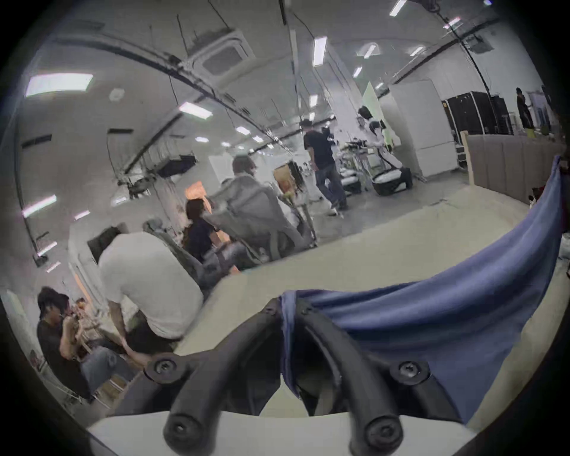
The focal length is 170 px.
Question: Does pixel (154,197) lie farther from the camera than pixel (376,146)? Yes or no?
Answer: yes

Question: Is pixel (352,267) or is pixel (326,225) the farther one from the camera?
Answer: pixel (326,225)

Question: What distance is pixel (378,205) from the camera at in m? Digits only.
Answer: 2.33

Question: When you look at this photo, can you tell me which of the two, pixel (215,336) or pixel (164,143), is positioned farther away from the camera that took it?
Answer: pixel (164,143)

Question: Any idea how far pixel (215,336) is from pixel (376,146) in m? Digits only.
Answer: 2.95

